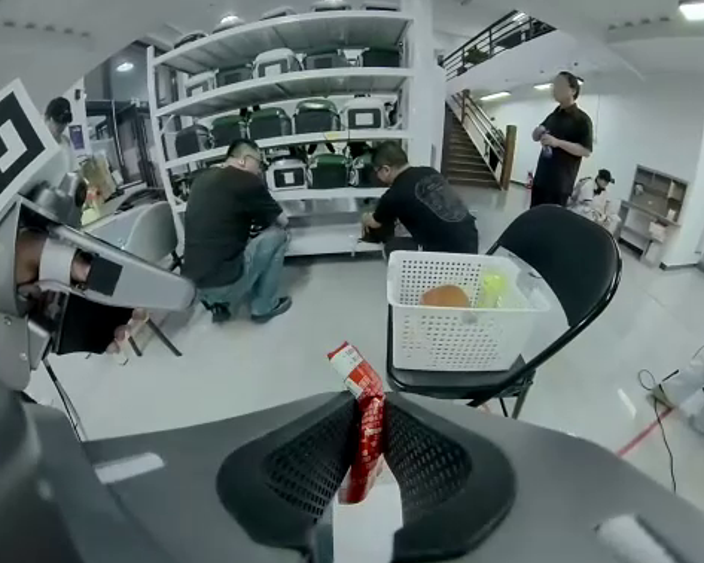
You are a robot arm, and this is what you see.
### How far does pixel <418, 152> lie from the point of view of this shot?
1.69 meters

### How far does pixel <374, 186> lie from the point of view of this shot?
1.59 meters

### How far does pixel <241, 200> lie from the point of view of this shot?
1.06 meters

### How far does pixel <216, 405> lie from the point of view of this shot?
0.88 meters

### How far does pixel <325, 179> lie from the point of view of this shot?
1.56 meters

